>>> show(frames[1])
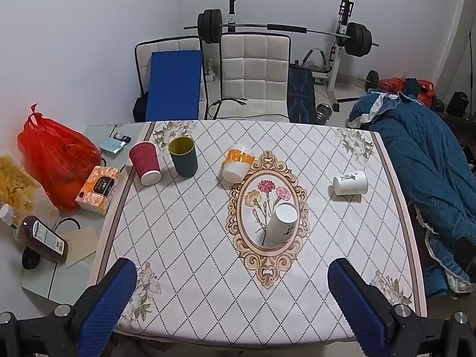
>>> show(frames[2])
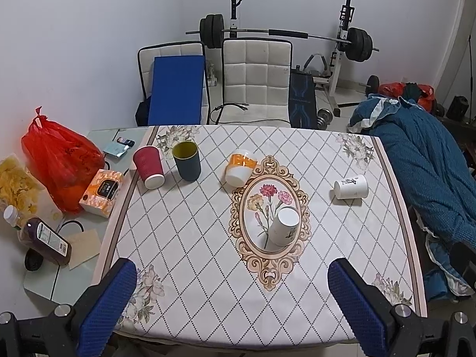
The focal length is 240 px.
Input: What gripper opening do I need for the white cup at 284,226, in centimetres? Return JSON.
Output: {"answer_cm": 6.2}
